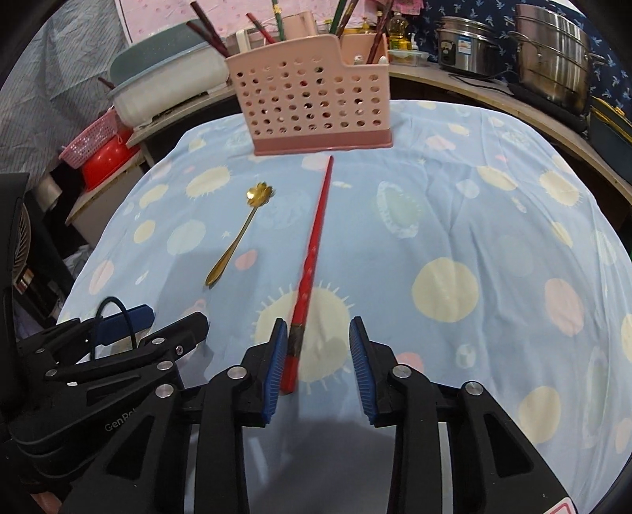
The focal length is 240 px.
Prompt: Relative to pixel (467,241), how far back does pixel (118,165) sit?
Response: approx. 405 millimetres

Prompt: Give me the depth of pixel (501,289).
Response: approx. 131 millimetres

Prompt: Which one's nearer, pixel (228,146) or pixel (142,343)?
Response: pixel (142,343)

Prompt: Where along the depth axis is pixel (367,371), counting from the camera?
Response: approx. 80 millimetres

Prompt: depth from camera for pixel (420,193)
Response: approx. 202 millimetres

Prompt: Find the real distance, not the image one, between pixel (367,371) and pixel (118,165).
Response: approx. 920 millimetres

